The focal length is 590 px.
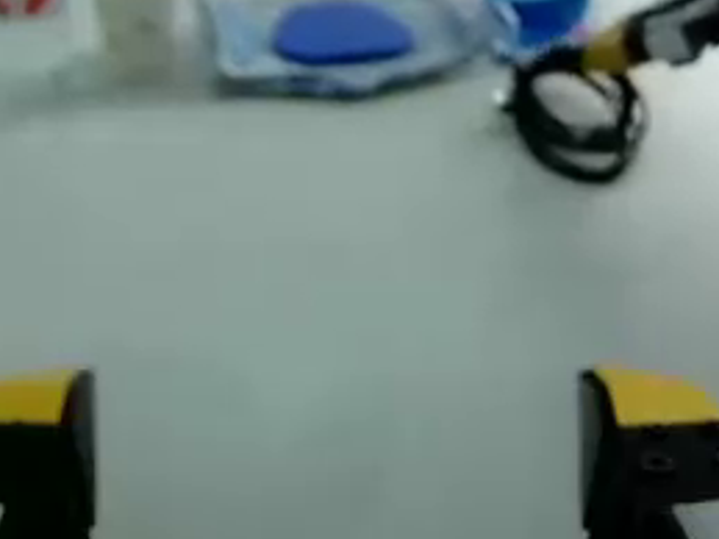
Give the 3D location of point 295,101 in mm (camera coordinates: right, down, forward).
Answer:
(-42, -109, 373)

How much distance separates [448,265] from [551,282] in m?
0.062

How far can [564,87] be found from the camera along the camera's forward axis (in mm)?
448

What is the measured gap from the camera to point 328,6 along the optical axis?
41.8cm

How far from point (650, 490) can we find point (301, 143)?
1.003 ft

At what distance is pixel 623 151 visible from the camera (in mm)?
389

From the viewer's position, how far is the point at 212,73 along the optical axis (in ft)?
1.226

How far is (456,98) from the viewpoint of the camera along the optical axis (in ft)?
1.338

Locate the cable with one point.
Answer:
(570, 115)

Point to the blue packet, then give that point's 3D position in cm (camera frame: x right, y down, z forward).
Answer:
(348, 31), at (-0.7, -17.1, 40.3)

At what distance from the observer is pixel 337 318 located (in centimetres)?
28.6

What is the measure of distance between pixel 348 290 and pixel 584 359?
0.130m

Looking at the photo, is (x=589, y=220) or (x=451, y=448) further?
(x=589, y=220)

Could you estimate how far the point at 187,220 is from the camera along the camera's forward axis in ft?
0.991

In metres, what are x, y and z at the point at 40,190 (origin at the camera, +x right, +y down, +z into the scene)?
(-0.175, -0.036, 0.289)

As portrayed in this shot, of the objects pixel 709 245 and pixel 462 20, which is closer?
pixel 709 245

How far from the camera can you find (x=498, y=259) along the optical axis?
327 mm

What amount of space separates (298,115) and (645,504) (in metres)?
0.330

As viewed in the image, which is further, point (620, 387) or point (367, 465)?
point (367, 465)
